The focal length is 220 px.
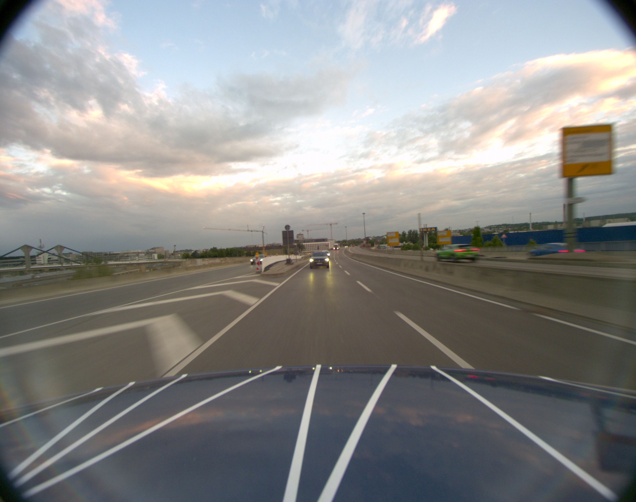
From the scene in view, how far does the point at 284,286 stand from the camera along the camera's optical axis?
36.2 feet

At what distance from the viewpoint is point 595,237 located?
152 feet

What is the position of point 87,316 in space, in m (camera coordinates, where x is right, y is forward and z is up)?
(-6.92, 6.66, -1.88)

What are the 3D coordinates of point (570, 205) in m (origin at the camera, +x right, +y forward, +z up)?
(15.28, 13.60, 2.95)

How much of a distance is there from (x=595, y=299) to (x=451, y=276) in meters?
5.26

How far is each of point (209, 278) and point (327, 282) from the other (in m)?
8.96

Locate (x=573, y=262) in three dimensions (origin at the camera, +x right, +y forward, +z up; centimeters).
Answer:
(1504, 1324, -52)

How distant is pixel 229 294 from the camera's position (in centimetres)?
954

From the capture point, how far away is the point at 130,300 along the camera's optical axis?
351 inches

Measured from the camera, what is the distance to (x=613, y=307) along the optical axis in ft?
14.6

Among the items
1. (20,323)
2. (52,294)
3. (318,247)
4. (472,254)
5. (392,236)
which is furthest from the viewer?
(318,247)

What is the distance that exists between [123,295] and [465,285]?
15.0 m

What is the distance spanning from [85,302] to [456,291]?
47.4ft

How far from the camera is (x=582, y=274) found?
1107 centimetres

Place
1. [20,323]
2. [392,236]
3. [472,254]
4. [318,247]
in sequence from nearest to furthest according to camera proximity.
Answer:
[20,323]
[472,254]
[392,236]
[318,247]

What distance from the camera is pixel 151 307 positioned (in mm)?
7493

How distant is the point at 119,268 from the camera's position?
54.5ft

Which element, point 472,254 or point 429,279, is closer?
point 429,279

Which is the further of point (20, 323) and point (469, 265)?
point (469, 265)

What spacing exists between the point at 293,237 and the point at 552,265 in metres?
20.3

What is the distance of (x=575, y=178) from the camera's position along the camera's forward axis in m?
13.4

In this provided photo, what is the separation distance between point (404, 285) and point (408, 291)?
5.15 ft

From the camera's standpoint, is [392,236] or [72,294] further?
[392,236]
